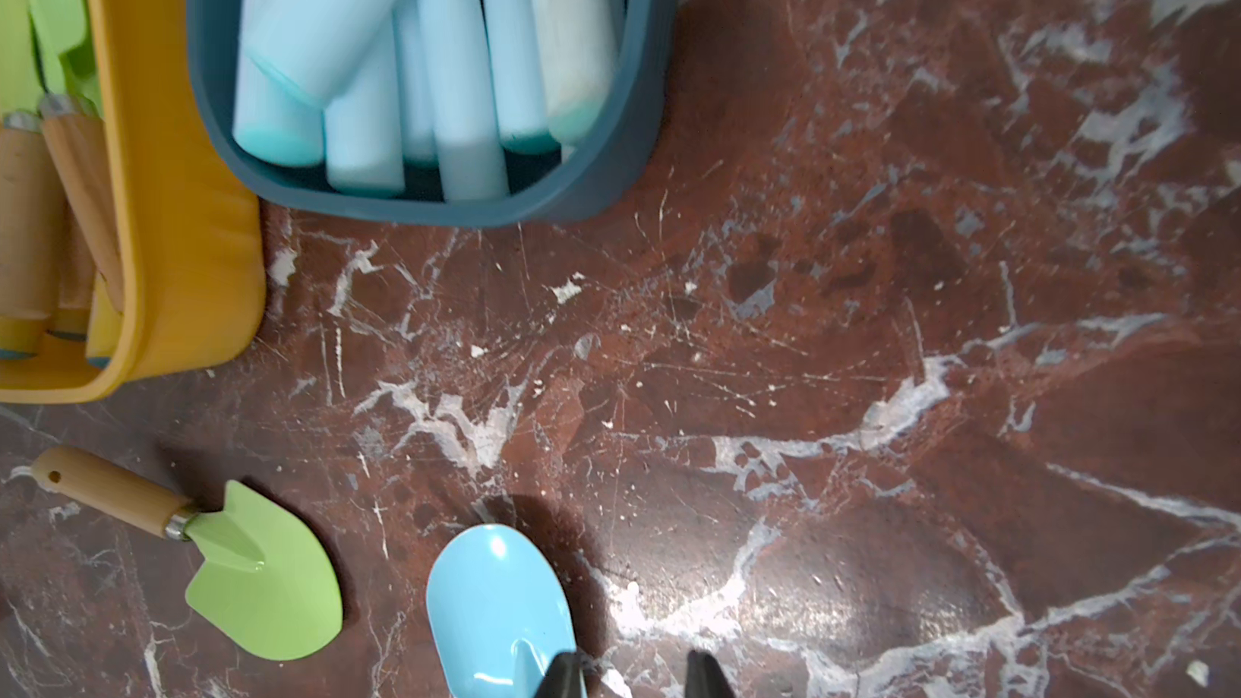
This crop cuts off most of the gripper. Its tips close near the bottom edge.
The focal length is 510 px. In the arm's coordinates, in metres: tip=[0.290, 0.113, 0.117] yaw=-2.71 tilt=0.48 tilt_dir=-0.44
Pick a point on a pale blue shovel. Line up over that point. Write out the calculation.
Pale blue shovel: at (502, 630)
Where the gripper would land: (725, 488)
Offset right in the image ≈ -0.098 m
Offset up in the image ≈ -0.071 m
Image right, in the arm's axes = (cos(yaw), sin(yaw)) = (cos(-2.71), sin(-2.71)) = (-0.908, -0.418)
Image up, in the arm's axes = (-sin(yaw), cos(yaw)) = (0.418, -0.908)
Move = offset right · image right + offset up · image up = -0.098 · (-0.908, -0.418) + (-0.071) · (0.418, -0.908) = (0.059, 0.105) m
Target = tip + move = (0.290, 0.113) + (0.059, 0.105) = (0.349, 0.218) m
Distance to move = √(0.059² + 0.105²) = 0.120 m
Lined up to begin with (within 0.02 m)? 0.120 ≥ 0.02, so no
